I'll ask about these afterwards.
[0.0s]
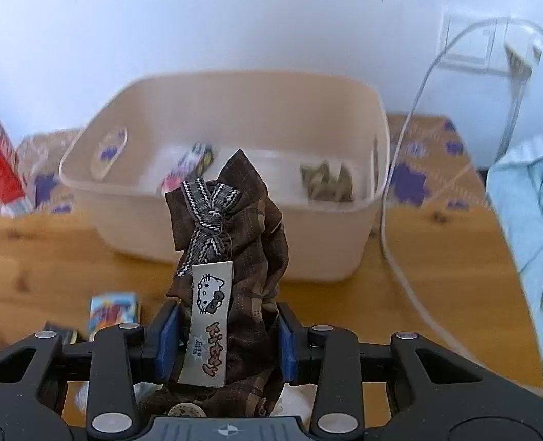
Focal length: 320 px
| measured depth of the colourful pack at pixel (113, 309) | 24.3 cm |
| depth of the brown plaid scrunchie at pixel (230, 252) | 12.0 cm |
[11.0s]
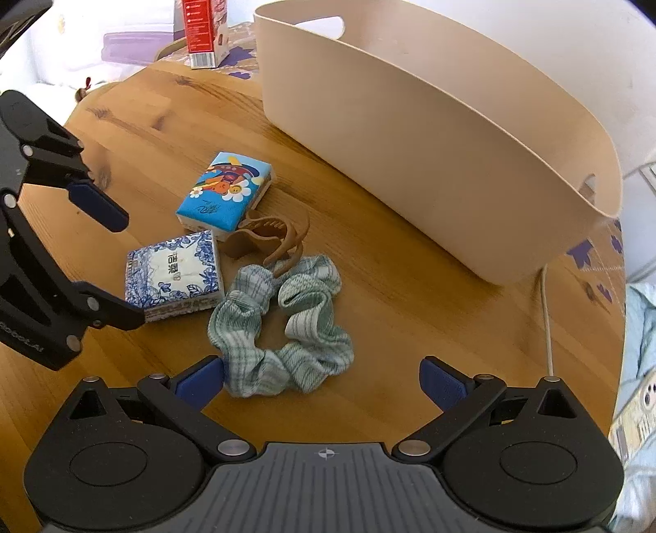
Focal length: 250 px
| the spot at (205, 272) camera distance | 13.7 cm |
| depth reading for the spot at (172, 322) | 14.3 cm |
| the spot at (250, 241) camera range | 15.6 cm |
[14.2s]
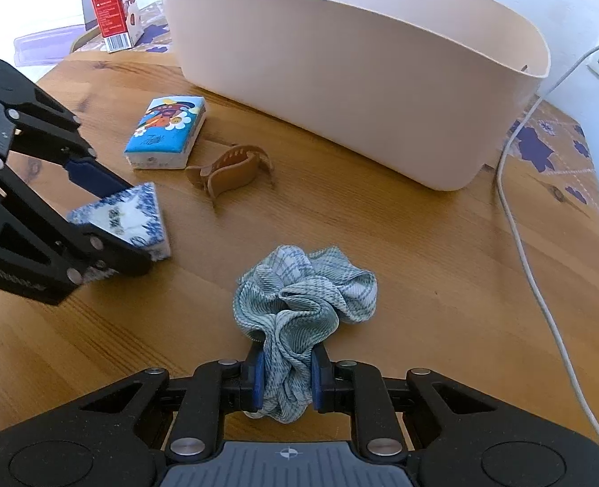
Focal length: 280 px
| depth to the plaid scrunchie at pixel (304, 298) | 11.8 cm |
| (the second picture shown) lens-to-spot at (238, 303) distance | 13.4 cm |
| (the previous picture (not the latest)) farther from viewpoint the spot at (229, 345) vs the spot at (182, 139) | the spot at (182, 139) |
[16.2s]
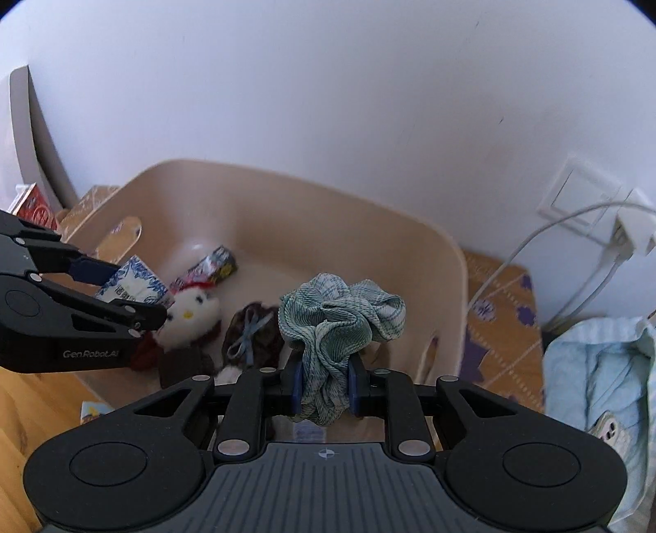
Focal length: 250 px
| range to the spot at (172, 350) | 18.6 cm |
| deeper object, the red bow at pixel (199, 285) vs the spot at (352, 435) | the red bow at pixel (199, 285) |
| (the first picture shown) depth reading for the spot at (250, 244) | 12.3 cm |
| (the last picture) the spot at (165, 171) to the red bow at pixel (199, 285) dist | 12.3 cm |
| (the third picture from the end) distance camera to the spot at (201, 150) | 18.8 cm |
